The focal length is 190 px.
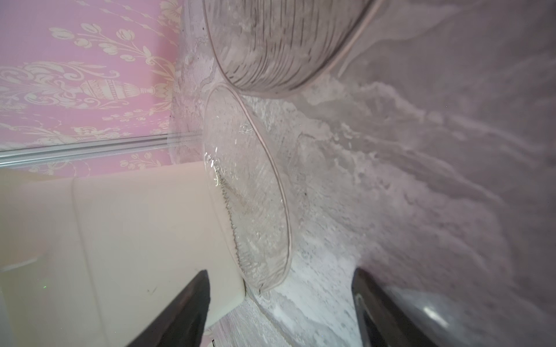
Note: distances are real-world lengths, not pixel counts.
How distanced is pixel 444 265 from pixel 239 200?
0.172m

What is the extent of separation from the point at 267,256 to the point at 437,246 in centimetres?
14.0

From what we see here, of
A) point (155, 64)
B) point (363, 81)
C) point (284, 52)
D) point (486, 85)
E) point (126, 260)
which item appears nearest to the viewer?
point (486, 85)

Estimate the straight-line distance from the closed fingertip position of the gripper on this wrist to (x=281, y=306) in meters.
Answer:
0.104

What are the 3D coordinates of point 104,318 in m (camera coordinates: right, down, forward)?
(-0.148, 0.118, 0.165)

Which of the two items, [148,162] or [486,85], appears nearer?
[486,85]

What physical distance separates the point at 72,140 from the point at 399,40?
0.845 metres

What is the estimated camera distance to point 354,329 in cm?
10.5

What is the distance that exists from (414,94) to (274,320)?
217mm

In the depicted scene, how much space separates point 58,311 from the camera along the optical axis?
0.148m

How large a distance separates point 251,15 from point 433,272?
15.8 cm

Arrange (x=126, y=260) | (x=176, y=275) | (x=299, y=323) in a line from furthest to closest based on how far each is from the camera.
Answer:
(x=176, y=275) > (x=126, y=260) > (x=299, y=323)

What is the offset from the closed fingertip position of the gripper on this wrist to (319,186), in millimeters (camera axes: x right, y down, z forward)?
(23, -42, 12)

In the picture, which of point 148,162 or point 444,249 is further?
point 148,162

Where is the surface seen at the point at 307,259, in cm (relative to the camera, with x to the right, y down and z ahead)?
(1.8, 5.6, 12.8)

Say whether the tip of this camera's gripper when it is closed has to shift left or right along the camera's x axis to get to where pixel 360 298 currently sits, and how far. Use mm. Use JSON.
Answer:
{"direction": "right", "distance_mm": 33}

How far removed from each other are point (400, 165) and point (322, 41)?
59 millimetres

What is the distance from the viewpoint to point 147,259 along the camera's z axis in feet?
0.615

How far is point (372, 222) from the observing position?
0.084 m

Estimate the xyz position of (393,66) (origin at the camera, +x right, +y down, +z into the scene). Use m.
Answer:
(0.038, -0.032, 0.066)

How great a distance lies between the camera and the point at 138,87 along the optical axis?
434 millimetres

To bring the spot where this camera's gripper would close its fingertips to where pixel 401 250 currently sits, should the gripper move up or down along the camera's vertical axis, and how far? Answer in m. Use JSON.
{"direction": "up", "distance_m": 0.021}

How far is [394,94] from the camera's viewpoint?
0.067m

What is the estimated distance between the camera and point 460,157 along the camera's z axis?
0.056 m

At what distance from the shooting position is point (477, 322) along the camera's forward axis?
60mm

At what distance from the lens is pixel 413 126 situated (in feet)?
0.211

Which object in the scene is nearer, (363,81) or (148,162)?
(363,81)
